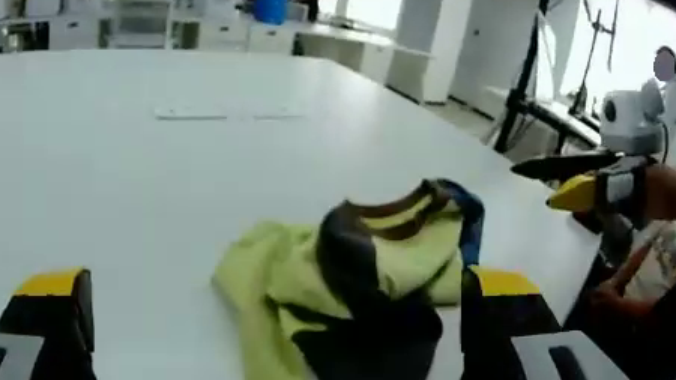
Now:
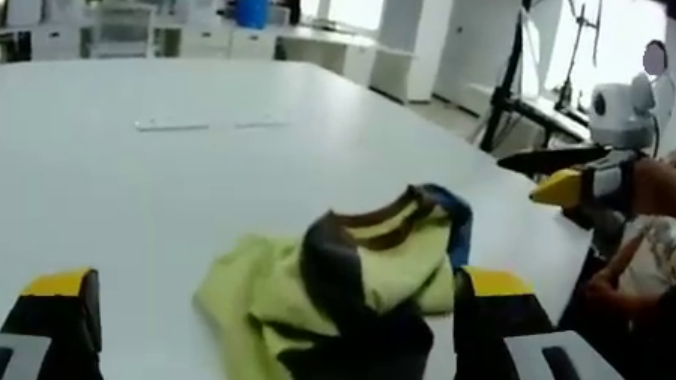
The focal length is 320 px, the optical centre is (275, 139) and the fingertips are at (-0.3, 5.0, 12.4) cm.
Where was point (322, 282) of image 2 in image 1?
[337, 269]
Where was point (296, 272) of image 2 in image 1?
[312, 257]
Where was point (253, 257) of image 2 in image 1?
[270, 242]
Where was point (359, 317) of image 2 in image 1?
[372, 301]
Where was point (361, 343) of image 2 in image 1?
[373, 327]
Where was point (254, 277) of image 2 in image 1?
[271, 260]
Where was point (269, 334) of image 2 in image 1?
[285, 316]
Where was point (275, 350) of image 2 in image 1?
[290, 332]
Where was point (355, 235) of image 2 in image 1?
[370, 224]
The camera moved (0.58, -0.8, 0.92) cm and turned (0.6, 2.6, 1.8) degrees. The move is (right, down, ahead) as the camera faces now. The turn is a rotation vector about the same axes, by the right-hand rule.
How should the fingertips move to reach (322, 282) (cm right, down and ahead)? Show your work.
Match in image 1: (337, 269)
Lens distortion: too large to triangulate
Depth by eye ≈ 22.7 cm
Right of the camera ≈ 3.6 cm
Down from the camera ≈ 11.1 cm
From the fingertips = (right, down, depth) − fingertips = (3.6, 11.1, 22.7) − (-0.3, 5.0, 12.4) = (3.9, 6.1, 10.3) cm
Between the fingers? no
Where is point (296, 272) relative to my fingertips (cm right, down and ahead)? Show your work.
Match in image 1: (312, 257)
Lens distortion: too large to triangulate
Depth by eye ≈ 24.5 cm
Right of the camera ≈ 1.7 cm
Down from the camera ≈ 10.9 cm
From the fingertips = (right, down, depth) − fingertips = (1.7, 10.9, 24.5) − (-0.3, 5.0, 12.4) = (2.0, 5.9, 12.1) cm
Between the fingers? no
